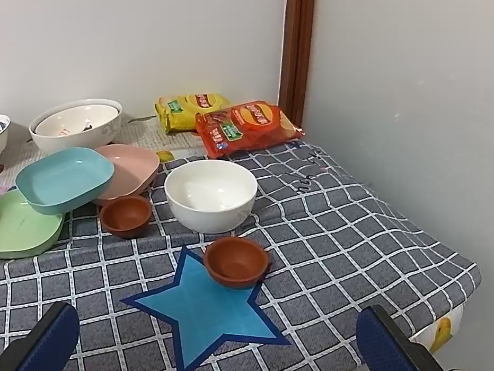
Input: Determine whether the plain white ceramic bowl located at column 210, row 194 is narrower than 6 cm.
A: No B: Yes
Output: A
Input: What's the camera depth reading for the plain white ceramic bowl located at column 210, row 194?
A: 23 cm B: 47 cm
Output: B
Input: Is the small brown round bowl located at column 236, row 261 or is the blue felt star located at column 206, row 314 the farther one from the camera?
A: the blue felt star B: the small brown round bowl
Output: B
